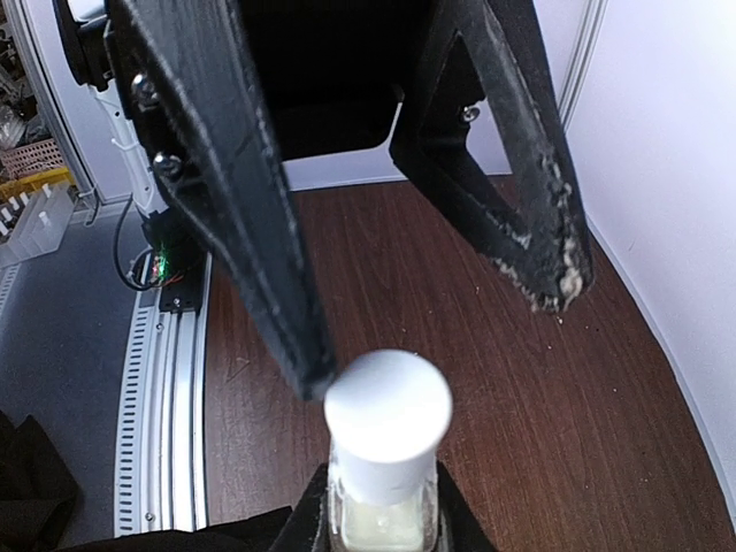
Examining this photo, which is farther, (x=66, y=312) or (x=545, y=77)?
(x=66, y=312)

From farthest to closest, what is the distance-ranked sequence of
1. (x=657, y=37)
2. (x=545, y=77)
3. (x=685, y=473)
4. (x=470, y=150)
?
(x=470, y=150), (x=657, y=37), (x=685, y=473), (x=545, y=77)

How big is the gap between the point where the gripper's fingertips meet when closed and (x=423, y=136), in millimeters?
93

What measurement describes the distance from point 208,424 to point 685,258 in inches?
29.39

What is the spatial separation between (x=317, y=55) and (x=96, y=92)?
392 millimetres

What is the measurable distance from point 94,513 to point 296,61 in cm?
54.6

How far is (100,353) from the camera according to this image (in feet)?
1.578

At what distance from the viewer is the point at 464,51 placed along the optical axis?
3.09 inches

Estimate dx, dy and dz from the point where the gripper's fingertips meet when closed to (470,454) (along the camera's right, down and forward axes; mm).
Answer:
(117, 165, 337)

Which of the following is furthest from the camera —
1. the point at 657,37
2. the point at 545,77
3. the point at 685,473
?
the point at 657,37

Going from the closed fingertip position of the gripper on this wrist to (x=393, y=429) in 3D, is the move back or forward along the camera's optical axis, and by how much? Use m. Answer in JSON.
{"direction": "back", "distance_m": 0.051}

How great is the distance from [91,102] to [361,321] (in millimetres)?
613

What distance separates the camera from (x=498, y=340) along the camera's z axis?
531 millimetres

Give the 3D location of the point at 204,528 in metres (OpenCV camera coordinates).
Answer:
(-0.193, 0.291, 0.352)

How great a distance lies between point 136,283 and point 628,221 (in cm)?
87.4

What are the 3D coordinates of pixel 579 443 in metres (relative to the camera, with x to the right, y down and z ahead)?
(0.271, 0.224, 0.433)

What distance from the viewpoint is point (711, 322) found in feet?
1.461

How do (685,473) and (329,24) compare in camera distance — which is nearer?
(329,24)

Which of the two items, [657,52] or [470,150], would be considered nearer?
[657,52]

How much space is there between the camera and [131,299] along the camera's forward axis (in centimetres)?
54.3

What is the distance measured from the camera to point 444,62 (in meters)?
0.081

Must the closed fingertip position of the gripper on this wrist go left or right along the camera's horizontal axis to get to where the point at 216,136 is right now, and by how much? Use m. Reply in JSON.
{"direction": "left", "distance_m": 0.020}

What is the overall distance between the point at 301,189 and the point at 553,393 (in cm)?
55.6

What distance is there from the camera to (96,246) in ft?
2.003

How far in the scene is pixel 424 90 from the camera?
9.3 centimetres

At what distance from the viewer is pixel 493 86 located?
0.067 metres

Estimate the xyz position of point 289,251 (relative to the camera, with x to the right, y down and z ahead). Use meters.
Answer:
(-0.010, -0.003, 0.044)
